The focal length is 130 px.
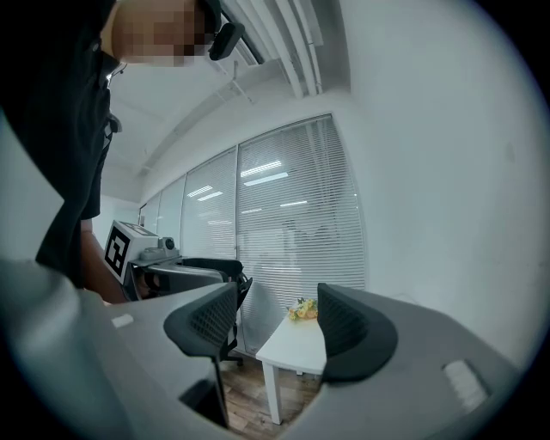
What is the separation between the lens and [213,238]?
4.760 feet

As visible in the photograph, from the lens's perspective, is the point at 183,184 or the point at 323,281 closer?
the point at 323,281

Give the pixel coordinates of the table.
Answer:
(296, 343)

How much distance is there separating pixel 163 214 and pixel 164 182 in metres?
0.768

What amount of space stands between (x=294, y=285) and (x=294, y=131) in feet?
4.906

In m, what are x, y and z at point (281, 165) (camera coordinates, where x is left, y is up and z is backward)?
(-0.049, 0.525, -1.223)

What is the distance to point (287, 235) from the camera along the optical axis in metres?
1.111

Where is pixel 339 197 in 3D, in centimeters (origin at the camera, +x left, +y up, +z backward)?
(-51.0, 17.4, -98.1)

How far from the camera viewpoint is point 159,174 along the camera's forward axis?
2.603 metres

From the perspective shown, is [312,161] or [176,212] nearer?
[312,161]

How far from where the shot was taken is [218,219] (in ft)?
4.762

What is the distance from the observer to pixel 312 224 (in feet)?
3.416

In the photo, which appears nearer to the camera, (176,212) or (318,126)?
(318,126)

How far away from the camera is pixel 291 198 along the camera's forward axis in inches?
44.90

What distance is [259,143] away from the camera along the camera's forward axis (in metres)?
1.369

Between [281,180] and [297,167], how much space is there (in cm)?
19.5

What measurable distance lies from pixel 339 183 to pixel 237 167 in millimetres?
1119

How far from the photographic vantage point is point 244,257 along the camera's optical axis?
1254 millimetres
